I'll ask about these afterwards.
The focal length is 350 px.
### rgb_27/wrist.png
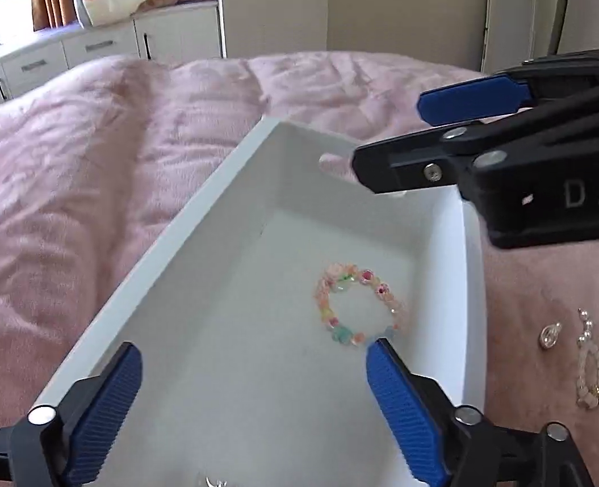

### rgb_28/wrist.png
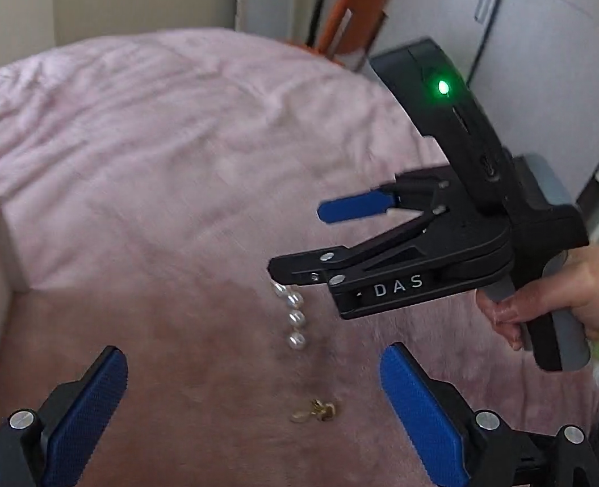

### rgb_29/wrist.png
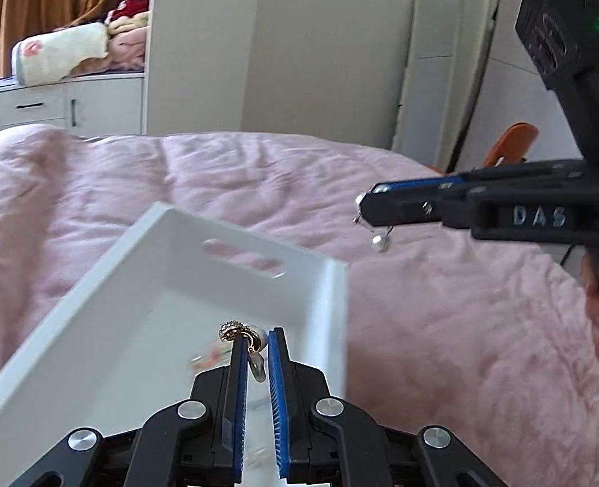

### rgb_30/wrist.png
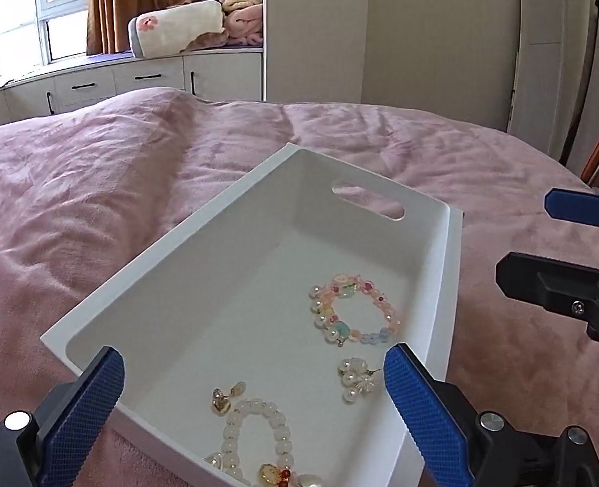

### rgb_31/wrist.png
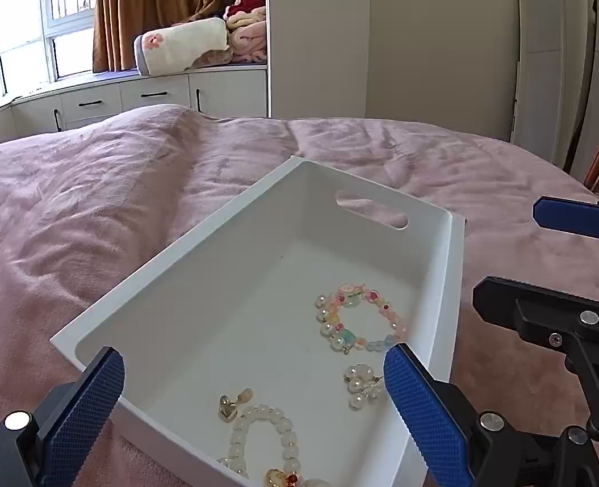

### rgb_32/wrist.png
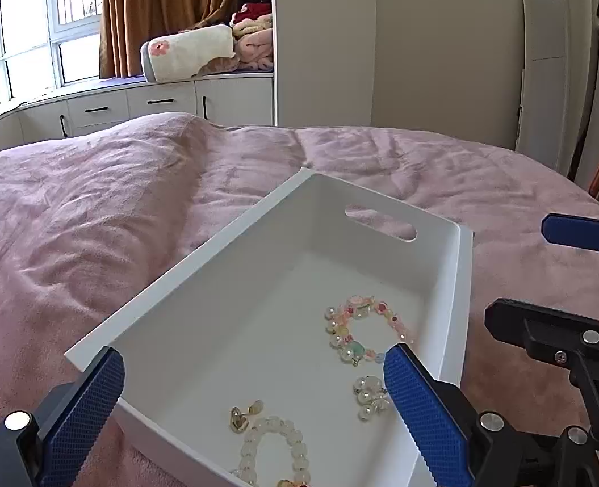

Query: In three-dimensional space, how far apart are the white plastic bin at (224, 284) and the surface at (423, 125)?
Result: about 58 in
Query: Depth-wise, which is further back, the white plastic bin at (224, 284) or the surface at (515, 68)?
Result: the surface at (515, 68)
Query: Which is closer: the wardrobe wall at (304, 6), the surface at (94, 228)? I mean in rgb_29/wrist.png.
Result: the surface at (94, 228)
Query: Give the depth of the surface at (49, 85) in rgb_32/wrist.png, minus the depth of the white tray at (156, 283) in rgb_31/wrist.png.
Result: 65 in
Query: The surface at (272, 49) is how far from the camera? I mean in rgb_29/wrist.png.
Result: about 50 in
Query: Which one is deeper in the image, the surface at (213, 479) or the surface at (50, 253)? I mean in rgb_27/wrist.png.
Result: the surface at (50, 253)
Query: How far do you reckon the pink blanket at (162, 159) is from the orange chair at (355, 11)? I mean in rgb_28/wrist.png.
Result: about 32 in
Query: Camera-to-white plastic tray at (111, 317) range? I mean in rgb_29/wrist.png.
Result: about 9 in
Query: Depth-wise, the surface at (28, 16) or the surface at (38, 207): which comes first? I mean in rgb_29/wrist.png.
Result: the surface at (38, 207)
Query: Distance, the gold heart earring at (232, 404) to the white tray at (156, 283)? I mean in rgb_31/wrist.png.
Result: about 4 in
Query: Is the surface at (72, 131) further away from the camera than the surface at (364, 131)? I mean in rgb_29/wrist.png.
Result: no
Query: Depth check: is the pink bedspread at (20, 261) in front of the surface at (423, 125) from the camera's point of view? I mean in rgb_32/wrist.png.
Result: yes
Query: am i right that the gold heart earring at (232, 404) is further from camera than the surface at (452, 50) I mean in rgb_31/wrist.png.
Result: no
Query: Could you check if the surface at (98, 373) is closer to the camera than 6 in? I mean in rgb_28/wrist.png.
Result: yes
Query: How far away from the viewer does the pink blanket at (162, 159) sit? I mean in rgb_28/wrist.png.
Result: about 13 in
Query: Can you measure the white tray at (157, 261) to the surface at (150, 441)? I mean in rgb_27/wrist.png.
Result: about 5 in
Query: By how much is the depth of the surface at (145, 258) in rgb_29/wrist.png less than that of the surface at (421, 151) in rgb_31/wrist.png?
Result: 16 in
